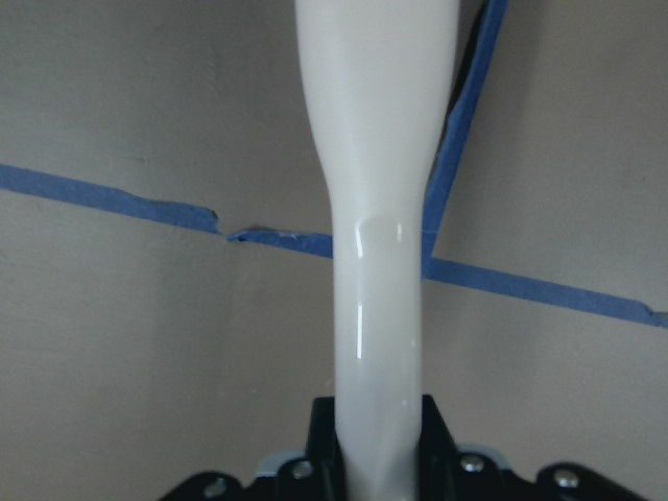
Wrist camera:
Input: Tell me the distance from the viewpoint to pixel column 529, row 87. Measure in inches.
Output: 6.9 in.
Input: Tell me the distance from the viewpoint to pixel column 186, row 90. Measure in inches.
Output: 7.0 in.
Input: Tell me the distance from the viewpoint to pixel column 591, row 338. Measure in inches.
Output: 8.5 in.
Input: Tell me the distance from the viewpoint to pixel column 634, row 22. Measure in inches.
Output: 6.7 in.
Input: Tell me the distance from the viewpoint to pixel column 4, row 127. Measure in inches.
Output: 7.1 in.
